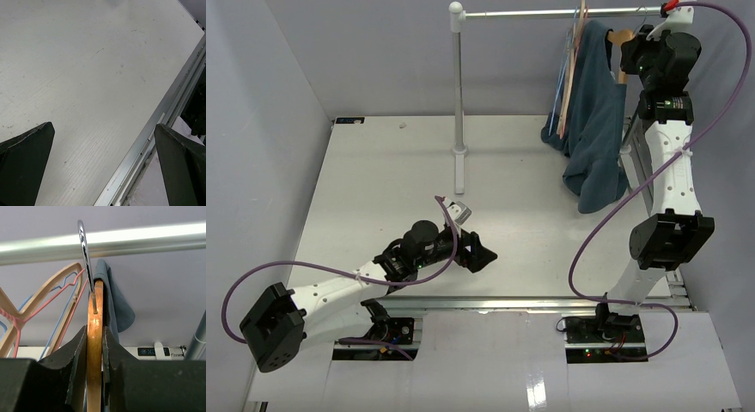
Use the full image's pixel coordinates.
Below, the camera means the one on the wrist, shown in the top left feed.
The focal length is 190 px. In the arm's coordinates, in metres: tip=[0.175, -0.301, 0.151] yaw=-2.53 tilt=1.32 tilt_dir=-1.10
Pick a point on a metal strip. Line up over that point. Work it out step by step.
Metal strip: at (161, 118)
Going straight down, the gripper lands at: (61, 151)
Gap right in the picture: about 0.192 m
Gap up in the picture: about 0.078 m
Picture right, in the arm's axes = (cos(yaw), sin(yaw)) = (cos(-2.53), sin(-2.53)) = (-0.819, -0.574)
Picture up, in the arm's axes = (-sin(yaw), cos(yaw)) = (0.574, -0.819)
Move = gap right * picture right + gap up * picture up = 0.192 * (-0.819, -0.574) + 0.078 * (0.574, -0.819) = (-0.112, -0.174) m
Target = tip + move = (0.175, -0.301) + (-0.112, -0.174) = (0.063, -0.475) m
Distance to move = sqrt((-0.112)^2 + (-0.174)^2) = 0.207 m
Lined up before moving (within 0.02 m)? 0.207 >= 0.02, so no
